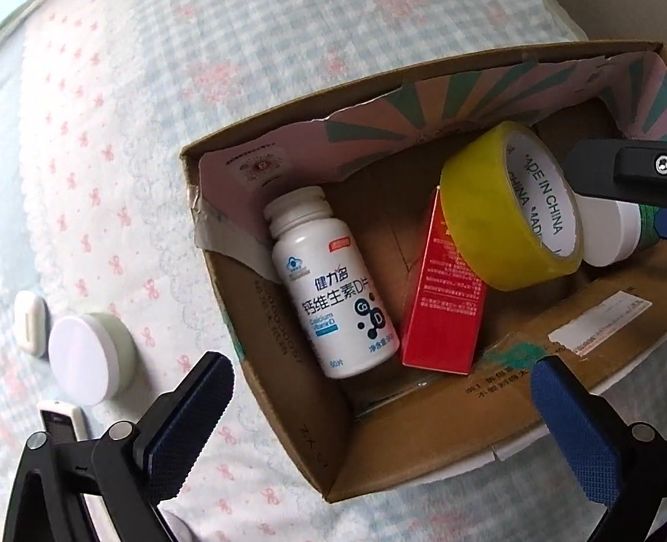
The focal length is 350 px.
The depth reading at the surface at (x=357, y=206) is 232 mm.
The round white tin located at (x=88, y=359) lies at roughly 209 mm from the camera.
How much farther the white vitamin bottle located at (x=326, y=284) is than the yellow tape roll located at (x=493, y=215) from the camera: 26 mm.
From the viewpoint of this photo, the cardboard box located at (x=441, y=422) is 163 mm away.
